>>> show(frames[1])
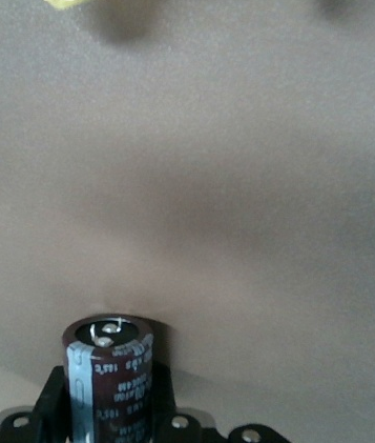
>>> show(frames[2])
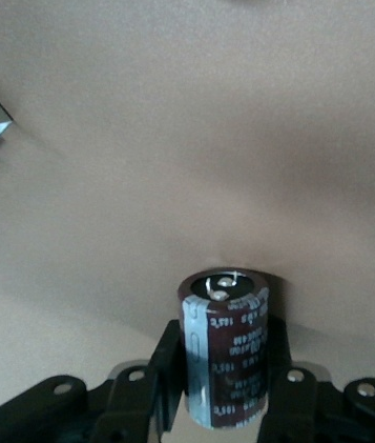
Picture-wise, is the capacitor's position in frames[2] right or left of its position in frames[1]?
right

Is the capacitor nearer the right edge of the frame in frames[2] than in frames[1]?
yes

